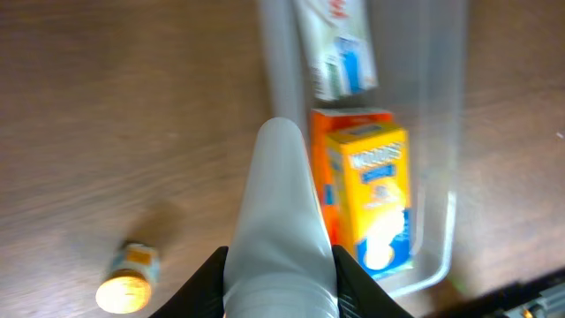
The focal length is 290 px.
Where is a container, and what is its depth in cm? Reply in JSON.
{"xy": [418, 26], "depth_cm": 30.0}
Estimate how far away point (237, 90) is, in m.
0.27
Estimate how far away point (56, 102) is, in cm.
23.9
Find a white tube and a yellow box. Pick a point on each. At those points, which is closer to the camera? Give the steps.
White tube: at (279, 272), depth ≈ 7.4 cm
Yellow box: at (367, 147), depth ≈ 22.7 cm
Comparison: 7.4 < 22.7
Closer: white tube
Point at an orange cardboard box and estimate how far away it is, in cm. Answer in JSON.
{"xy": [330, 119], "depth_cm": 25.8}
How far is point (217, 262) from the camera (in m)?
0.08
